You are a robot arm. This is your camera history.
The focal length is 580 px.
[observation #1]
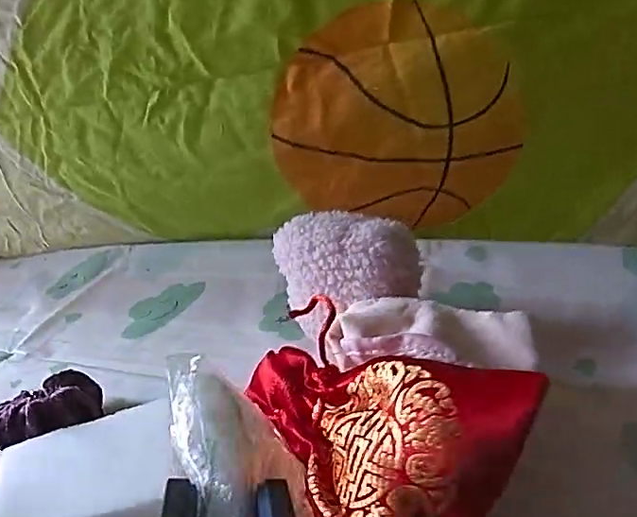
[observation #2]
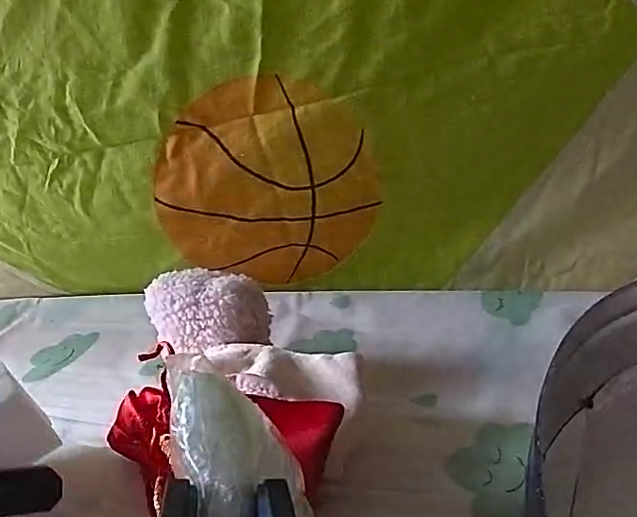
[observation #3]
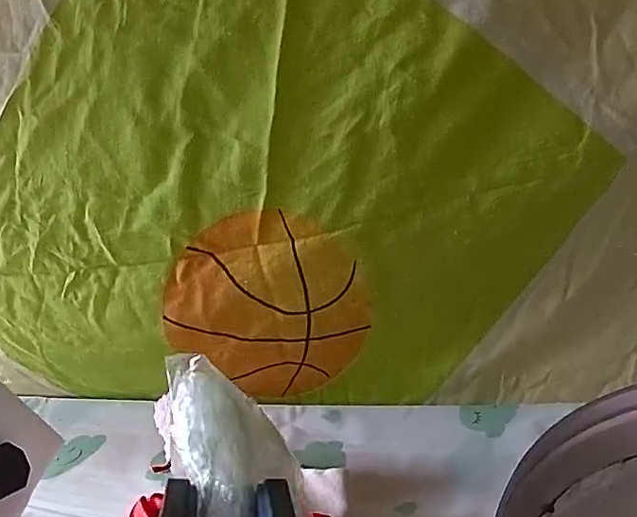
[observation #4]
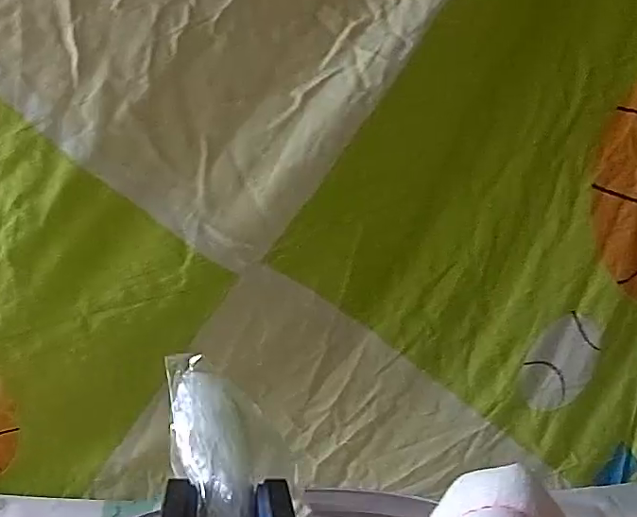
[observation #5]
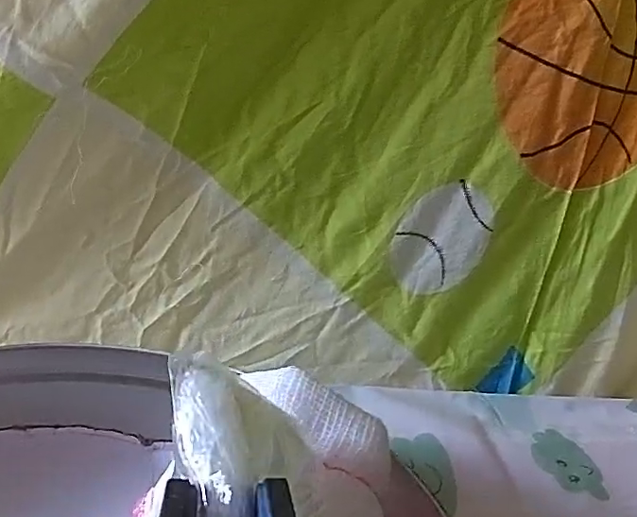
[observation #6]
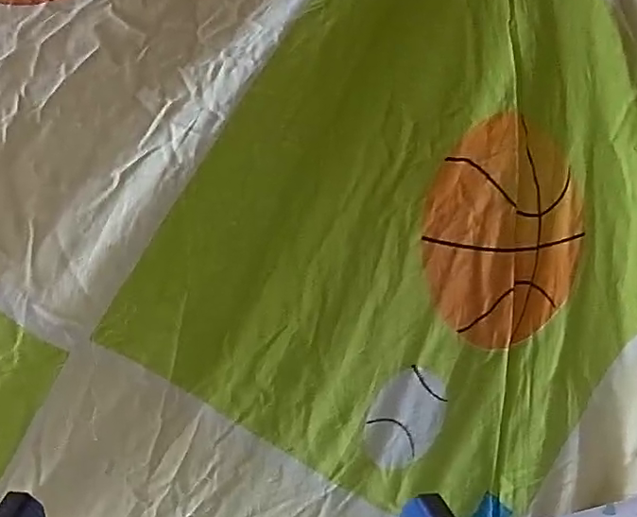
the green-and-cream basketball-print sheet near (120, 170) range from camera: 13.4 inches
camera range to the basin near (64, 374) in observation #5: 9.6 inches
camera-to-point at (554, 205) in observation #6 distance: 16.0 inches
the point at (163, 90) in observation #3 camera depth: 13.9 inches
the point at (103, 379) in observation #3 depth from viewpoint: 17.8 inches
